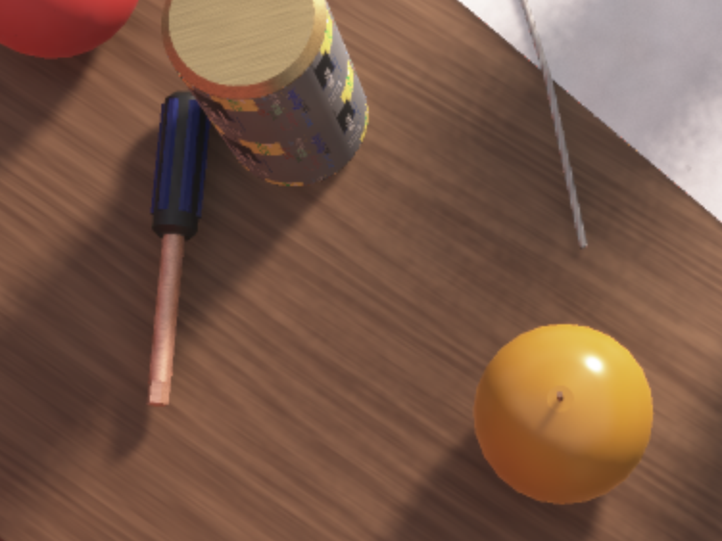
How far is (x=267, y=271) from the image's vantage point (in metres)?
0.783

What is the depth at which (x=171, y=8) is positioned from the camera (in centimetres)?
68.7

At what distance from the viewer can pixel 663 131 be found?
77.1 cm

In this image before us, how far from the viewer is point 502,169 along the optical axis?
2.554 feet

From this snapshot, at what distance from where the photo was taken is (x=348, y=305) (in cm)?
77.3

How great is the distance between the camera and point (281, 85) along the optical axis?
2.217 ft

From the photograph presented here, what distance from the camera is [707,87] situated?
30.44 inches

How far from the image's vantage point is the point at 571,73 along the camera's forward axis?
2.573 ft
